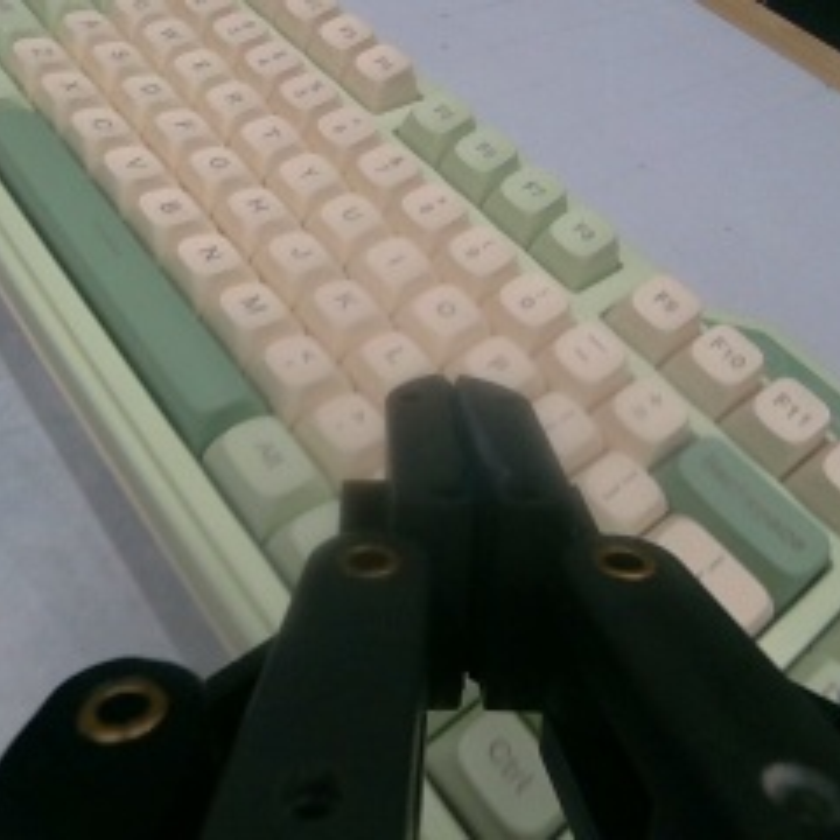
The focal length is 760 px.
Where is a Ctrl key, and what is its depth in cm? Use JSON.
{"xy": [488, 775], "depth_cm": 12.1}
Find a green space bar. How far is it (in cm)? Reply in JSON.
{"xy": [201, 390], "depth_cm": 15.6}
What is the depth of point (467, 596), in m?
0.083
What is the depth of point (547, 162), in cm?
28.3
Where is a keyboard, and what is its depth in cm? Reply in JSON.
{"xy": [271, 239], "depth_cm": 18.8}
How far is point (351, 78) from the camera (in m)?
0.230
